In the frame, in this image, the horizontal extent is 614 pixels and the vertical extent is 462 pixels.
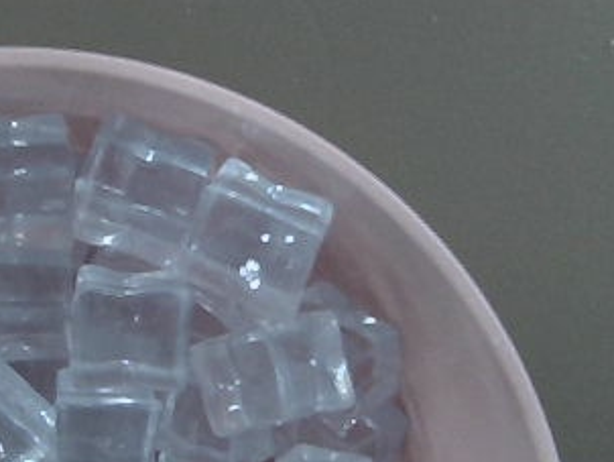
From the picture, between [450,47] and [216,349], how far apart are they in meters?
0.129

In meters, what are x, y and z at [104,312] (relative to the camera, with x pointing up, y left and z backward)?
(-0.017, 0.041, -0.190)

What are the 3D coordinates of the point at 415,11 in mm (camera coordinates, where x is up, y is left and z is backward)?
(62, -30, -275)

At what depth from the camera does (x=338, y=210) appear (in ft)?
0.596

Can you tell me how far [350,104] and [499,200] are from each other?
0.164ft

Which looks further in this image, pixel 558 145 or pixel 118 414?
pixel 558 145

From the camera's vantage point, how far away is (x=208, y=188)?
0.177 metres

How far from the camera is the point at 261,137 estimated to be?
171 millimetres

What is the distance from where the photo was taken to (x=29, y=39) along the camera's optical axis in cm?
25.4

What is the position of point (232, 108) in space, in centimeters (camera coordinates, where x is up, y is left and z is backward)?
(2.1, 1.3, -16.6)

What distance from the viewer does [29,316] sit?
0.190 meters

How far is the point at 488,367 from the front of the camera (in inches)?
6.91

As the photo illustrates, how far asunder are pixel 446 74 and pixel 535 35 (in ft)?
0.093

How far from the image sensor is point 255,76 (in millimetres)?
265

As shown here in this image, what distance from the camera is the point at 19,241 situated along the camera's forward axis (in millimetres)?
186

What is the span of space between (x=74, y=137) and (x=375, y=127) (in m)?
0.108

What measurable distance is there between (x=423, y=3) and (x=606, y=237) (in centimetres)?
8.4

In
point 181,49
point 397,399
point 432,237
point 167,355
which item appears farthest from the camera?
point 181,49

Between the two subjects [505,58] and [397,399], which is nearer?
[397,399]

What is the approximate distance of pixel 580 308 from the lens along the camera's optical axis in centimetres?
28.0

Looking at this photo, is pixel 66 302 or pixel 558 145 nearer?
pixel 66 302

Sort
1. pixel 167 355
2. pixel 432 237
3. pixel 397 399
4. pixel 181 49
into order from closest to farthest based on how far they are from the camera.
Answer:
pixel 432 237 < pixel 167 355 < pixel 397 399 < pixel 181 49

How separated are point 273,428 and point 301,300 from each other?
28 millimetres
